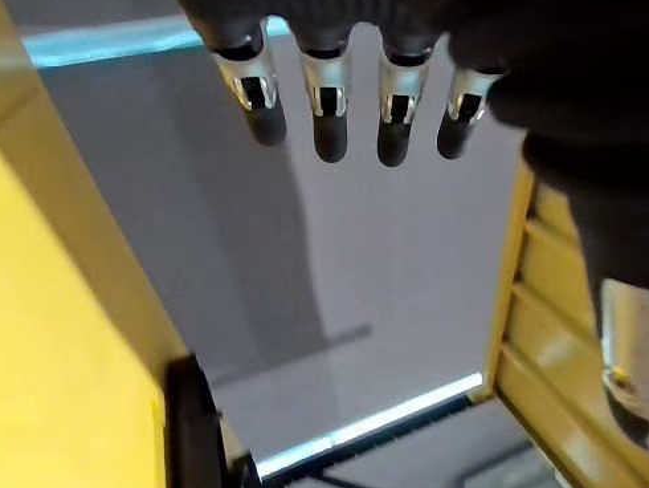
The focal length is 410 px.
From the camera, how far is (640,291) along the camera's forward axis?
0.279 ft

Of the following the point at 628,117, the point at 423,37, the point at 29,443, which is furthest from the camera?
the point at 29,443

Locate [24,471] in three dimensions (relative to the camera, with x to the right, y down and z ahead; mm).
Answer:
(-159, 122, 224)

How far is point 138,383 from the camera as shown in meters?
0.46

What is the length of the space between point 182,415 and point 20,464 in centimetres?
30.1

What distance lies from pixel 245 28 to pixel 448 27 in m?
0.08

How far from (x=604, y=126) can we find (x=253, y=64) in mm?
141

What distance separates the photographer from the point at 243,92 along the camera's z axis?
18.2cm

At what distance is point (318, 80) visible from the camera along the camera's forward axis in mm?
190

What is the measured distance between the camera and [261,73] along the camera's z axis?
6.94 inches

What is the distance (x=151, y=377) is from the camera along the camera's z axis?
0.52 metres

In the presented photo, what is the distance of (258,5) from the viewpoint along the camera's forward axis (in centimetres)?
13.4

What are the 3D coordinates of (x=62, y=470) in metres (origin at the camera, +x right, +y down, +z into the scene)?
(-0.162, 0.141, 0.260)

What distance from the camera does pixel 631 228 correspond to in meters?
0.08

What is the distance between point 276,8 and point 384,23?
33 millimetres

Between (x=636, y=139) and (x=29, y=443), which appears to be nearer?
(x=636, y=139)

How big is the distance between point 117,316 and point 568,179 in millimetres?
483

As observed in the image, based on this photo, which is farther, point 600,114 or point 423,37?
point 423,37

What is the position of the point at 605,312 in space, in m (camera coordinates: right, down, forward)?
(0.097, 0.023, 0.134)

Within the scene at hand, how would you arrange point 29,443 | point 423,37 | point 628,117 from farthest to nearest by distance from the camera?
point 29,443 → point 423,37 → point 628,117

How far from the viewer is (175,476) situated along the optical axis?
44.5 centimetres

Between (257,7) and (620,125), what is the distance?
0.368 ft
